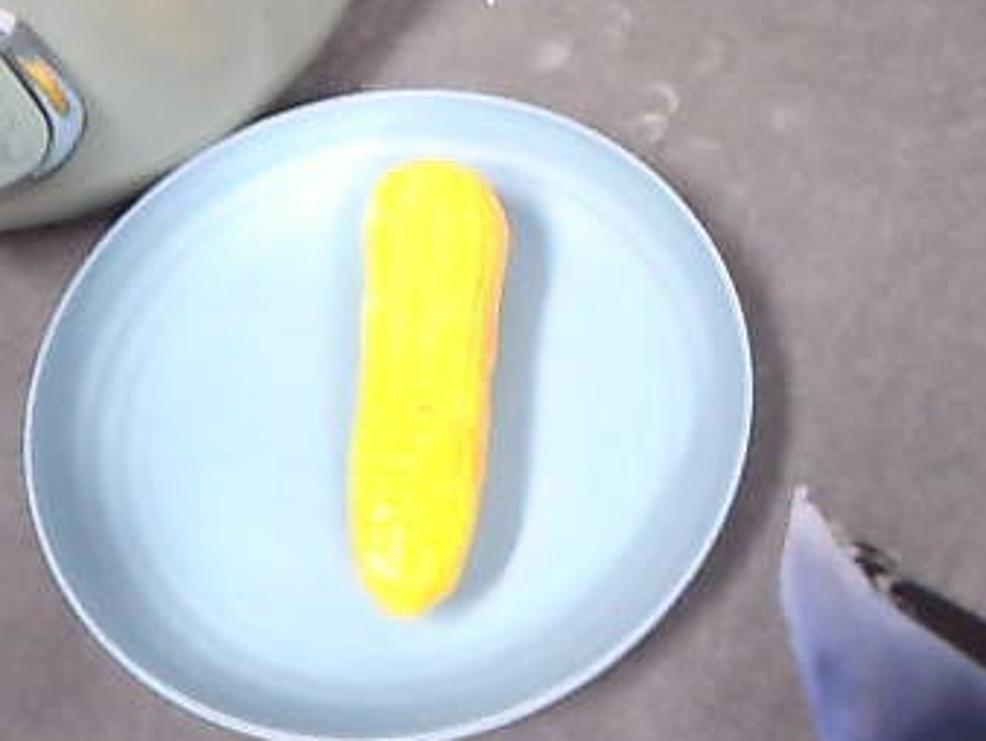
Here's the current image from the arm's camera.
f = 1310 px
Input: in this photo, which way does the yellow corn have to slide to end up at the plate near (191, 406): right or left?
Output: Left
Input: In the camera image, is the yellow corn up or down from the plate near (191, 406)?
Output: Up
